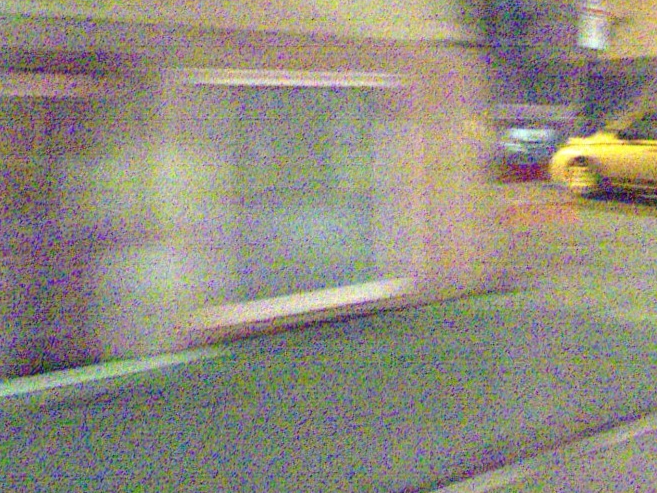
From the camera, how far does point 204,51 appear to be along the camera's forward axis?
20.9 ft

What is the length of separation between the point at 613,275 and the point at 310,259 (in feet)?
10.6

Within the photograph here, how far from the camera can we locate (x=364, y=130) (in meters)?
7.47

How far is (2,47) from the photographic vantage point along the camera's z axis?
5536mm

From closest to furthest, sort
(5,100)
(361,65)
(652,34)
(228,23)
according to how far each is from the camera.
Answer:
(5,100) → (228,23) → (361,65) → (652,34)

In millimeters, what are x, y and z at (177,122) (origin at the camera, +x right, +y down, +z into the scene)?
(-971, -765, 6310)

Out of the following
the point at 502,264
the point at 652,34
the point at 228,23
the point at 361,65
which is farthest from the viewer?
the point at 652,34

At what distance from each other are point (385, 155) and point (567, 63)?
18.5m

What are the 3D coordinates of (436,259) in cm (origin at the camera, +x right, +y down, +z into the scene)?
(85, 9, 790)

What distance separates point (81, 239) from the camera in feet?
21.3

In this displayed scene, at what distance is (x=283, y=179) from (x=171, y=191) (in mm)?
964

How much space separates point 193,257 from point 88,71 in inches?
53.2

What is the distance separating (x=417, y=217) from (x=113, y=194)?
2461 millimetres

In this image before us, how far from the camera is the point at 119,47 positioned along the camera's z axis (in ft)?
19.6

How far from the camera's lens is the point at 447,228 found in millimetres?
7953

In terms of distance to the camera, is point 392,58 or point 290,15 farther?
point 392,58

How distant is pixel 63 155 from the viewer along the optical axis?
6.37 m

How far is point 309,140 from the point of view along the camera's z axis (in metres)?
7.15

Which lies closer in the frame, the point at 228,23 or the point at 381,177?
the point at 228,23

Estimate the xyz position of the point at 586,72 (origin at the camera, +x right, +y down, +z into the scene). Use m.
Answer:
(6.43, -4.16, 24.46)

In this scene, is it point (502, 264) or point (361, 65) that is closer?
point (361, 65)

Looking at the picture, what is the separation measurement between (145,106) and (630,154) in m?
10.3

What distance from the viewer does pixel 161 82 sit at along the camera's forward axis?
6.19 metres
